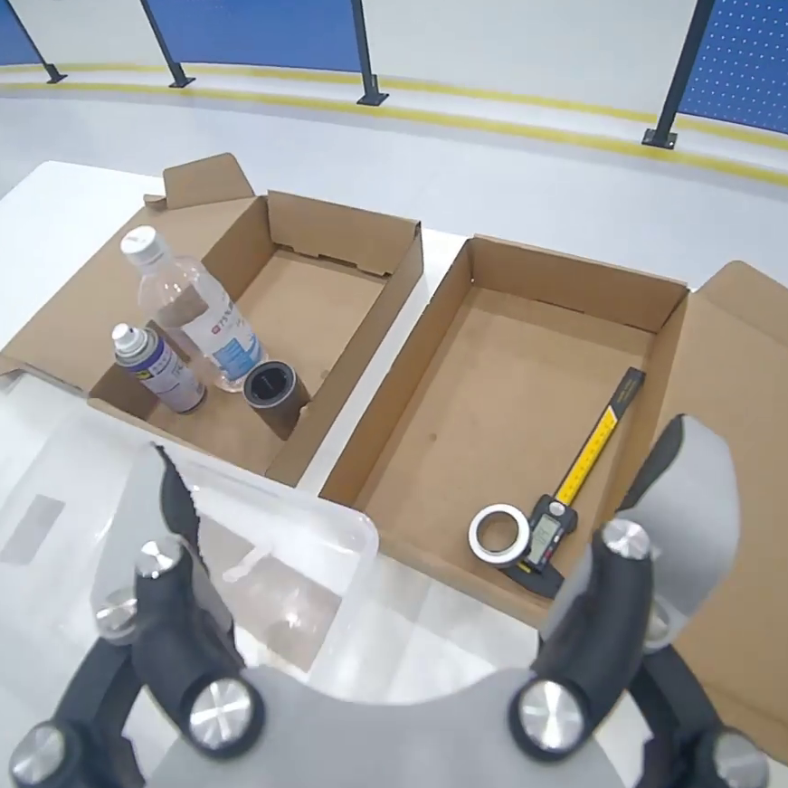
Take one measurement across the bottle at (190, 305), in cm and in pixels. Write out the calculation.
Actual size ≈ 6.2 cm
Edges: (165, 330), (217, 279)
Size in the image = √((217 - 165)² + (330 - 279)²) = 73 px
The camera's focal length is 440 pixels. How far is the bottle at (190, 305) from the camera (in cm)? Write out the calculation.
Distance = focal length × actual size / size in the image = 440 × 6.2 / 73 = 37.4 cm
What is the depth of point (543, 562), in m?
0.337
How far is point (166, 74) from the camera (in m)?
2.830
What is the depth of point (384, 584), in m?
0.360
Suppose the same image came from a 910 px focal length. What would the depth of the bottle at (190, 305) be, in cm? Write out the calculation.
Distance = focal length × actual size / size in the image = 910 × 6.2 / 73 = 77.3 cm
